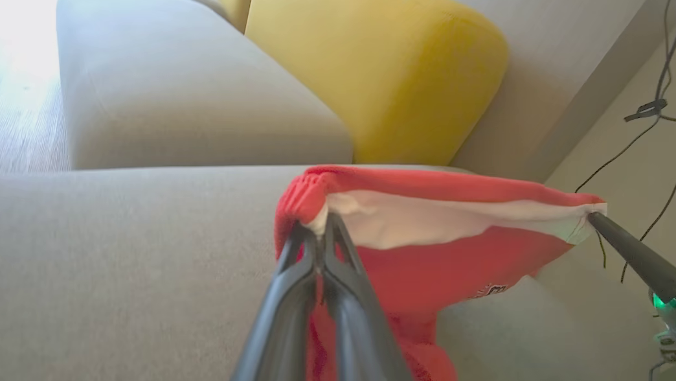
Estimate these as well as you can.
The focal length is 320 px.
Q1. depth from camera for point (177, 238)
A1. 27.4 centimetres.

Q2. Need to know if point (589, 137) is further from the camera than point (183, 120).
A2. Yes.

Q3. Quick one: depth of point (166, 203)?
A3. 30.9 centimetres.

